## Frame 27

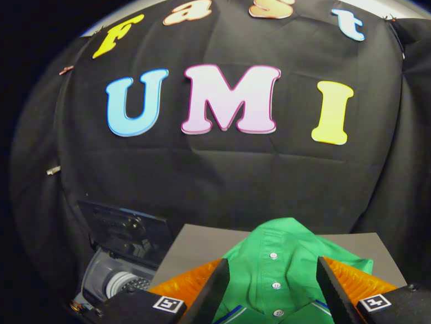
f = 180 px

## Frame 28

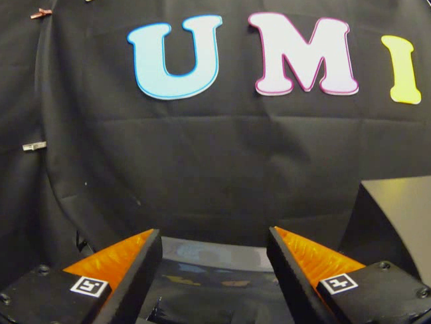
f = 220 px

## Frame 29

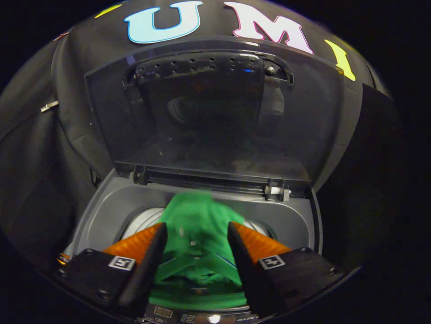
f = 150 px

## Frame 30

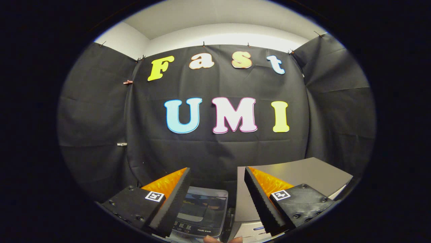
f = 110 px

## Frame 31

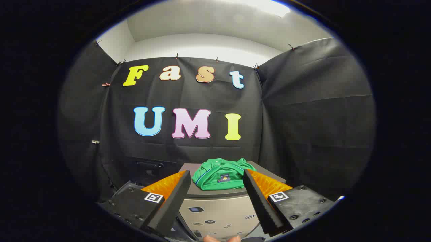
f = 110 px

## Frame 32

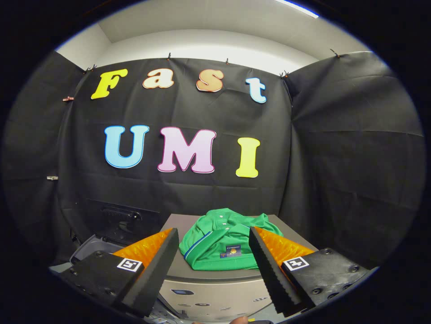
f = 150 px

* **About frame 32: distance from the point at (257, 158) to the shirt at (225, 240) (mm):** 808
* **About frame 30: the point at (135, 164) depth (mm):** 817
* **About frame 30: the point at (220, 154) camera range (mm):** 822
